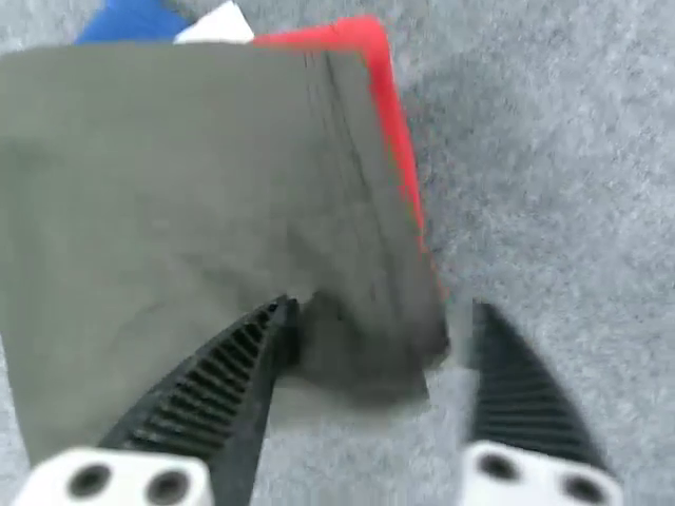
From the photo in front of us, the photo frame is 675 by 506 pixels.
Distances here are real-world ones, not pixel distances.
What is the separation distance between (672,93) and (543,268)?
110mm

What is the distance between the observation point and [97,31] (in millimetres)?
234

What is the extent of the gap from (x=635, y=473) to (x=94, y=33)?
0.37 m

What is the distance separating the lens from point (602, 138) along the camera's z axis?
24.8cm

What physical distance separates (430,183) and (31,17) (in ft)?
0.75

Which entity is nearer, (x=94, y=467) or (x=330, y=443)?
(x=94, y=467)

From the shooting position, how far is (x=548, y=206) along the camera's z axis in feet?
0.83

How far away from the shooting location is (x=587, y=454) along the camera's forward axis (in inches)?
3.14

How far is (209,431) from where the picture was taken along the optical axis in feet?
0.28

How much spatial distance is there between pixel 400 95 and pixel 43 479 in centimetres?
22.6

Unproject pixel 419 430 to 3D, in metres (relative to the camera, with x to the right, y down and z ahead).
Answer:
(0.048, 0.101, 0.263)

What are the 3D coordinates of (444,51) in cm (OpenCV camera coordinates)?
(5.8, -10.0, 24.7)

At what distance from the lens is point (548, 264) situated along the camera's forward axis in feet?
0.83

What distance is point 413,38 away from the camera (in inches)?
9.72

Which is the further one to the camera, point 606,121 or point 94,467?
point 606,121

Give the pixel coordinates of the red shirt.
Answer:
(392,137)

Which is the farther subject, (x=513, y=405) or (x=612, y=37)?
(x=612, y=37)

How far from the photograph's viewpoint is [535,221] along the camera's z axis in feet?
0.83
